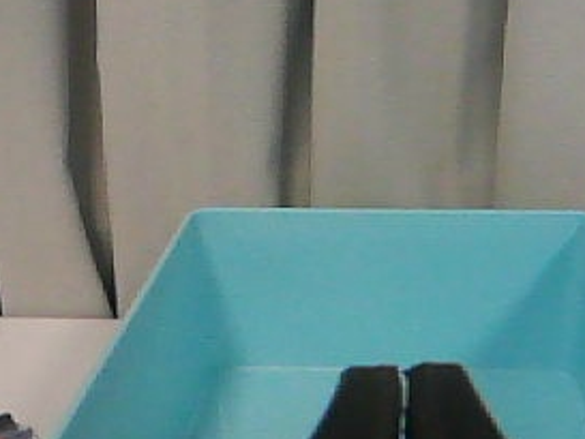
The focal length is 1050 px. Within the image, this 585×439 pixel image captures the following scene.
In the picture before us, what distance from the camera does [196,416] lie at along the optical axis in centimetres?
58.2

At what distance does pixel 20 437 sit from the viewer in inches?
20.83

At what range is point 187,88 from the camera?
24.39 inches

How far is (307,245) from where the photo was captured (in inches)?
23.56

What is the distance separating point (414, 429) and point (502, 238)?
504mm

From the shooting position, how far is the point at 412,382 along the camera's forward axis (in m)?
0.108

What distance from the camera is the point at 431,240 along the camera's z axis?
59.2 cm

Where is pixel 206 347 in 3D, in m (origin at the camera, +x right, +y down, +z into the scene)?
(-0.048, 0.072, 0.606)

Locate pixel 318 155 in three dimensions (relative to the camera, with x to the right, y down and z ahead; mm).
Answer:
(16, -39, 637)

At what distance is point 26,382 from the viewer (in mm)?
637

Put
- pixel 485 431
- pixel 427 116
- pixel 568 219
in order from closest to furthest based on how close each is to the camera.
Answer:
pixel 485 431
pixel 568 219
pixel 427 116

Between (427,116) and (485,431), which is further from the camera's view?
(427,116)

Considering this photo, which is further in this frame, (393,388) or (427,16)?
(427,16)

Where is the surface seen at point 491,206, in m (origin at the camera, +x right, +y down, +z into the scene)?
(0.127, -0.008, 0.667)

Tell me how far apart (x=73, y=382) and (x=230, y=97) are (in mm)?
189

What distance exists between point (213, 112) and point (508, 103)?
174 millimetres

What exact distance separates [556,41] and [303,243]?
7.24 inches

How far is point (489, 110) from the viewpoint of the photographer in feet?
2.103

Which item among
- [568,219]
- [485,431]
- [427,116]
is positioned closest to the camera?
[485,431]

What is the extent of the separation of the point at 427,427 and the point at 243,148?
0.544 m

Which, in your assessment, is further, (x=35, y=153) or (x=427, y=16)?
(x=35, y=153)

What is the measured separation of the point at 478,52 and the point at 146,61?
195mm

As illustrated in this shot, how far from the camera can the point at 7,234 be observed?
0.690 metres
